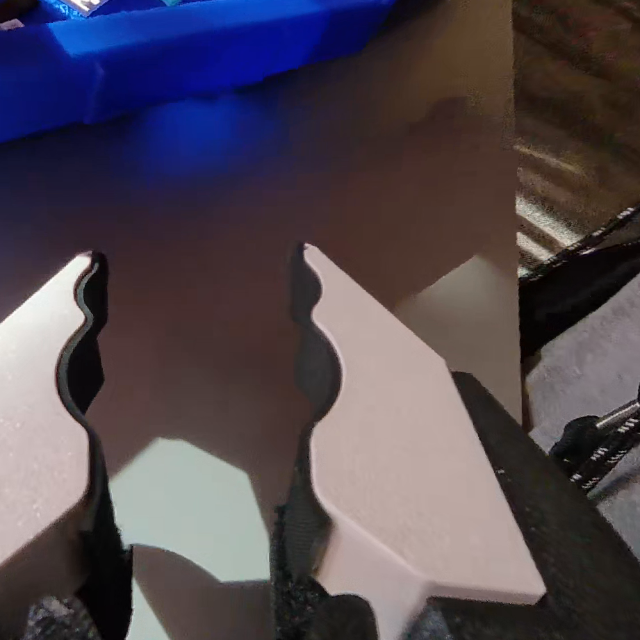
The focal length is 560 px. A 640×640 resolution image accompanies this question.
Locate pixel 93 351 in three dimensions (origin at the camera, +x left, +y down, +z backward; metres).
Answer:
(0.043, 0.006, -0.100)

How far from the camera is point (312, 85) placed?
10.84 inches

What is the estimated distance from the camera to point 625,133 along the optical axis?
2.42 meters

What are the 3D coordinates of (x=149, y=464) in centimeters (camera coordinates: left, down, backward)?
(5.0, 4.2, -15.6)

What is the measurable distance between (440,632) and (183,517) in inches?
4.23

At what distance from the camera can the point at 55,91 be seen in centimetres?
14.4

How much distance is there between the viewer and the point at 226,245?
0.21 m

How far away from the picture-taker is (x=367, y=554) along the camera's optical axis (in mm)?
69

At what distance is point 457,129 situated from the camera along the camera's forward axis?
32.0cm

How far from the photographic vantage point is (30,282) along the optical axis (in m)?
0.16

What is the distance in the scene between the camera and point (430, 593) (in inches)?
2.62

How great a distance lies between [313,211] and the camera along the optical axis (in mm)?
237

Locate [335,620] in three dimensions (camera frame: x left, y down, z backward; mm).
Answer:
(-1, 32, -61)
